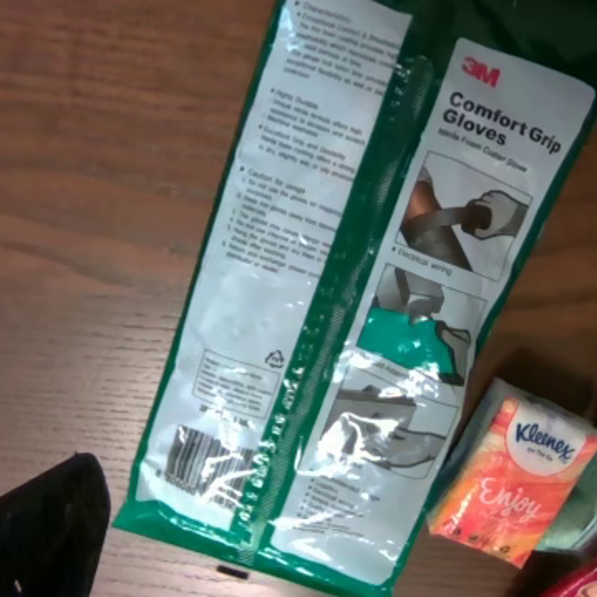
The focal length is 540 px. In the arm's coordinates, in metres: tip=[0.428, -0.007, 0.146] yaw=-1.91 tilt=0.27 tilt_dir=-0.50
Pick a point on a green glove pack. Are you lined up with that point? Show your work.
Green glove pack: at (337, 299)
Spot straight below the gripper: (354, 326)
Error right in the picture ~ -0.006 m
Error up in the picture ~ 0.012 m
Picture right, in the arm's axes = (cos(yaw), sin(yaw)) = (cos(-1.91), sin(-1.91)) = (-0.333, -0.943)
Picture up, in the arm's axes = (-sin(yaw), cos(yaw)) = (0.943, -0.333)
Move = error right * picture right + error up * picture up = -0.006 * (-0.333, -0.943) + 0.012 * (0.943, -0.333) = (0.013, 0.002) m
Goal = tip + move = (0.428, -0.007) + (0.013, 0.002) = (0.441, -0.005) m
Length of the move = sqrt(0.013**2 + 0.002**2) = 0.013 m
Lined up (within 0.02 m)? 0.013 < 0.02, so yes
